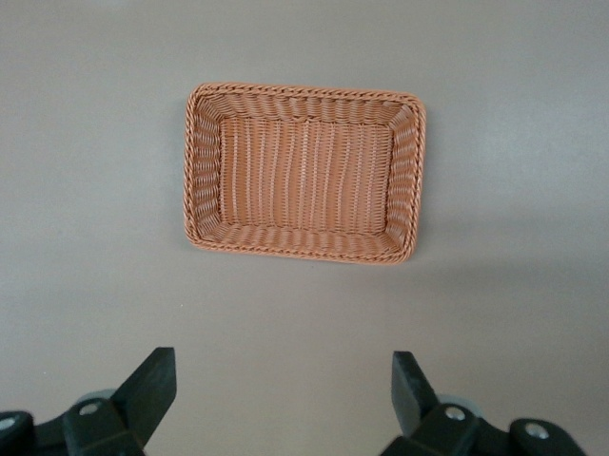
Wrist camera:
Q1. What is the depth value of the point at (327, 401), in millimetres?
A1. ~630 mm

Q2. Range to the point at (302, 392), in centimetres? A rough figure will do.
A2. ~63 cm

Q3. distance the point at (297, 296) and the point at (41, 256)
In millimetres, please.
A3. ~454 mm

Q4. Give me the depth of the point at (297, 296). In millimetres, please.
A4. ~614 mm

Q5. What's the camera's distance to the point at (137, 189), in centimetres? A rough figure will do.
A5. ~61 cm

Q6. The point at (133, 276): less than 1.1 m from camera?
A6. Yes

